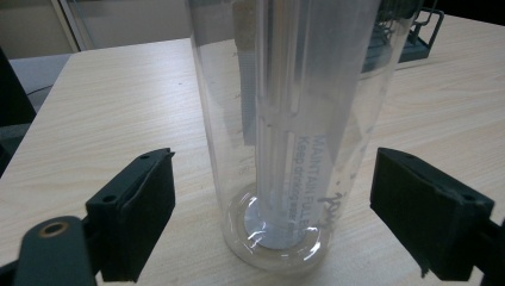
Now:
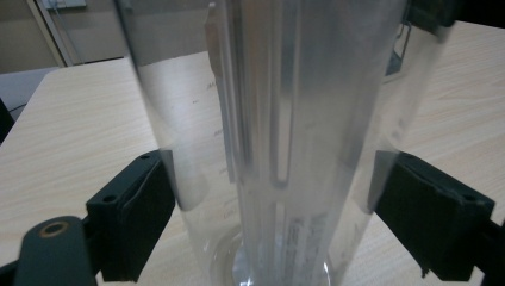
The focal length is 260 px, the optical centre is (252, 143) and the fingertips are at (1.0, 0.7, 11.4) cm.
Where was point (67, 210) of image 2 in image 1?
[99, 169]
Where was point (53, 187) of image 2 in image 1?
[85, 150]
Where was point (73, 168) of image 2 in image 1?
[102, 136]
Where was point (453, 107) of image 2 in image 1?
[453, 97]
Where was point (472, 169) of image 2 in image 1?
[463, 151]
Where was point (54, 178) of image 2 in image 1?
[85, 143]
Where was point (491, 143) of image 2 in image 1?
[484, 129]
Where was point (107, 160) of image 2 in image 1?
[132, 130]
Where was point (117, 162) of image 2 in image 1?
[141, 132]
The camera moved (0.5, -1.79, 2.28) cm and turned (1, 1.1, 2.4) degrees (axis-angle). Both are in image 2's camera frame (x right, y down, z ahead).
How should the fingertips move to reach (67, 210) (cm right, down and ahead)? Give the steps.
Same point in image 1: (99, 169)
Lens distortion: small
With the camera's turn undone = (99, 169) rotated by (-1, -1.1, -2.4) degrees = (93, 181)
Disparity in y = 181 - 210 = -29 px
Pixels from centre = 181 - 143 = 38 px
Depth = (focal length × move down - pixels from centre × move ahead) / disparity = (260 × (-1.79) - 38 × 2.28) / (-29) = (-465.4 - 86.64) / (-29) = -552.04 / (-29) = 19.0 cm
Right of the camera ≈ -13.7 cm
Down from the camera ≈ 5.0 cm
Offset = (right, down, depth) - fingertips = (-13.7, 5.0, 19.0) - (1.0, 0.7, 11.4) = (-14.7, 4.3, 7.6) cm
Between the fingers? no
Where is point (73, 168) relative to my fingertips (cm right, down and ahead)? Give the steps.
Same point in image 1: (102, 136)
Lens distortion: small
With the camera's turn undone = (102, 136) rotated by (-1, -1.1, -2.4) degrees = (95, 147)
Disparity in x = 95 - 73 = 22 px
Pixels from centre = 95 - 252 = -157 px
Depth = (focal length × move right - pixels from centre × move ahead) / disparity = (260 × 0.5 - (-157) × 2.28) / 22 = (130 - (-357.96)) / 22 = 487.96 / 22 = 22.2 cm
Right of the camera ≈ -15.5 cm
Down from the camera ≈ 2.2 cm
Offset = (right, down, depth) - fingertips = (-15.5, 2.2, 22.2) - (1.0, 0.7, 11.4) = (-16.5, 1.5, 10.8) cm
Between the fingers? no
